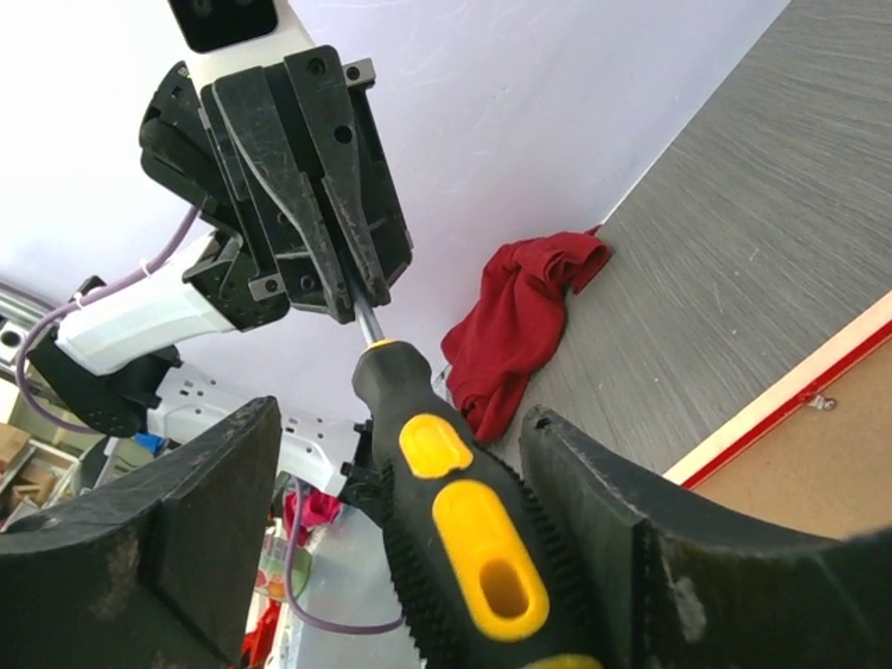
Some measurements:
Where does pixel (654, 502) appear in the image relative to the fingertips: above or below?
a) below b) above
a

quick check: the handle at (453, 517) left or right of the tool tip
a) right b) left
a

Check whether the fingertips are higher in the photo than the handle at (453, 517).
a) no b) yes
b

